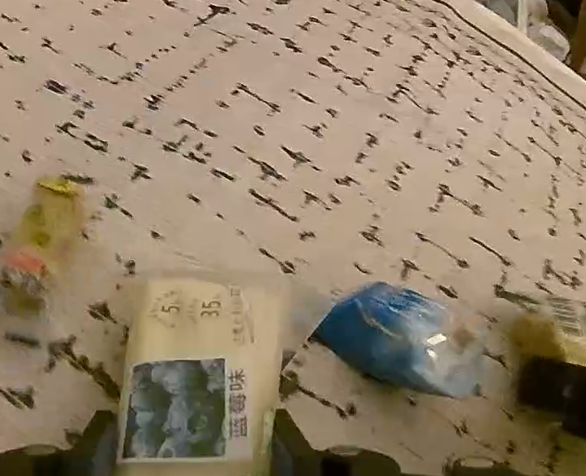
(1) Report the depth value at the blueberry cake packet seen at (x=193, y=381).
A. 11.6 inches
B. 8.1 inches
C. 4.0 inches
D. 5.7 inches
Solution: D
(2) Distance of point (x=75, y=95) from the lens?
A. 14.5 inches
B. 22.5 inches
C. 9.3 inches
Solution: C
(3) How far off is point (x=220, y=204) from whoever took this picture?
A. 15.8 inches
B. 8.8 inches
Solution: B
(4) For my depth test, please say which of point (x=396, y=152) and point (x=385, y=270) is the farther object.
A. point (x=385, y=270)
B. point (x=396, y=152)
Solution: B
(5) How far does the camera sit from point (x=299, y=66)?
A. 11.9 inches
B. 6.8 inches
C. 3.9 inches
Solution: A
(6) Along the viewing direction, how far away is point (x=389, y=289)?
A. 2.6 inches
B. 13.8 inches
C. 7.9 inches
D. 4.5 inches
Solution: C
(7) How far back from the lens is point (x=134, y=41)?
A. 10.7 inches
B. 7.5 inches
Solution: A
